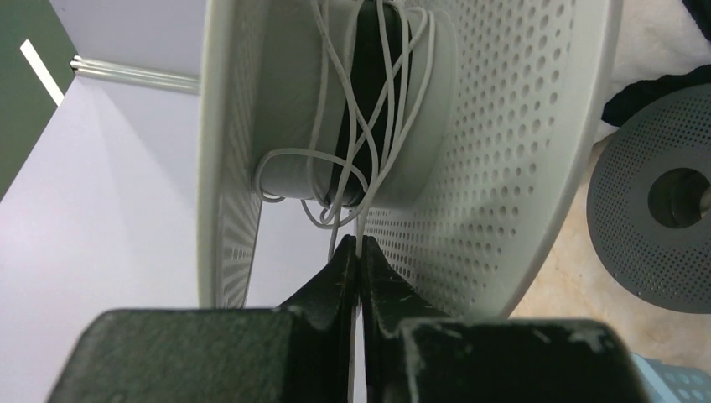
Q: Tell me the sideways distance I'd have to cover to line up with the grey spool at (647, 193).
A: 27.9 cm to the right
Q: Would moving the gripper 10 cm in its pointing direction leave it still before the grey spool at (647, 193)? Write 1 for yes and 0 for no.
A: 1
